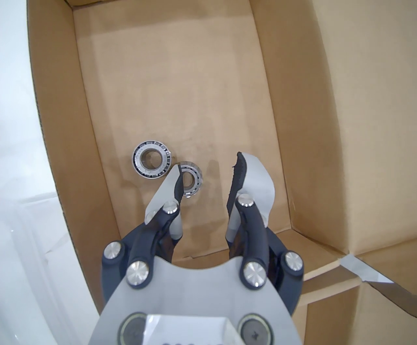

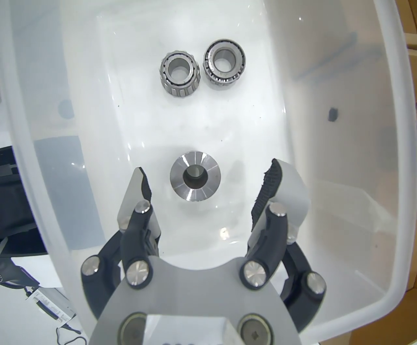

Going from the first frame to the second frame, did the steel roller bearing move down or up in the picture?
up
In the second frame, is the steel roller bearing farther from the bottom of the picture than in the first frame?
yes
